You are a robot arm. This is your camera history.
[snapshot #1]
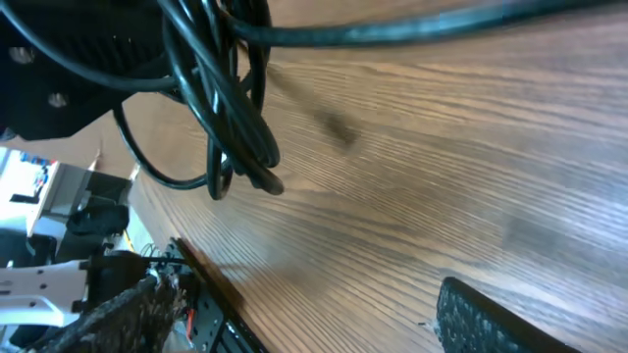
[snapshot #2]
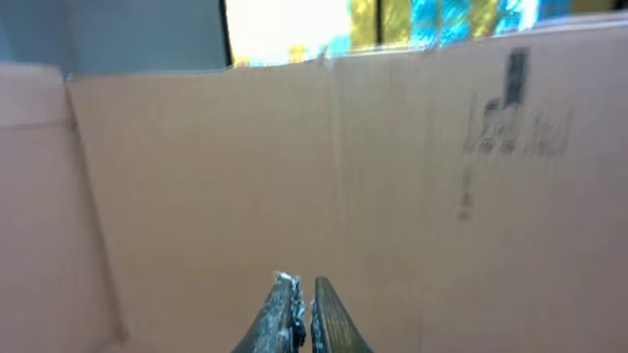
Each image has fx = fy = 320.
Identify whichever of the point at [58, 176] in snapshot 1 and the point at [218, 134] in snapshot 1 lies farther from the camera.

point at [58, 176] in snapshot 1

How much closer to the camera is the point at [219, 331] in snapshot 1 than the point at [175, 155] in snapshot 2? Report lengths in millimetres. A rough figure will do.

239

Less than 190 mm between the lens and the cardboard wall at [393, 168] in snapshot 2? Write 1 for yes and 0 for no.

0

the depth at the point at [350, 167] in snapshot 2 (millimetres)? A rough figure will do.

501

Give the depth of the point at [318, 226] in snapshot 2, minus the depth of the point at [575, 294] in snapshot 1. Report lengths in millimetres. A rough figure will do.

349

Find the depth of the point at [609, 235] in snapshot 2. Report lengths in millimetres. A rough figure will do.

383

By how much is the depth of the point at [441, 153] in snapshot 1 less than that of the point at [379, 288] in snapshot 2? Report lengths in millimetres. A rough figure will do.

245

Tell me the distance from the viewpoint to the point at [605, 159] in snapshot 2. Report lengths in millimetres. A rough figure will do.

363

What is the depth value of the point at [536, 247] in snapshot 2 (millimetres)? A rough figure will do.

421

